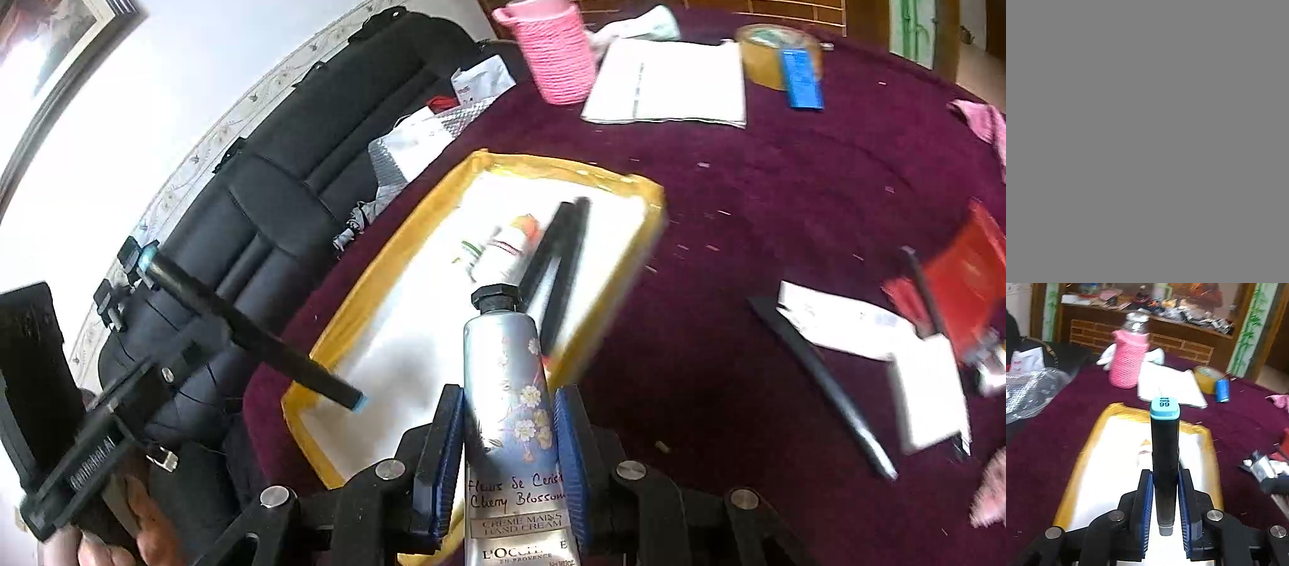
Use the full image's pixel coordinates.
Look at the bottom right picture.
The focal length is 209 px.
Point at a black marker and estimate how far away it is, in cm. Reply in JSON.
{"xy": [1165, 449], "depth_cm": 10.0}
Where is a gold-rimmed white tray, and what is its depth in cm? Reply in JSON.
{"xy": [1209, 443], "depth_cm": 35.2}
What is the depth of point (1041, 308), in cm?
123.5
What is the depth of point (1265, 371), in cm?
414.9
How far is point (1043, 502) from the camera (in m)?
0.225
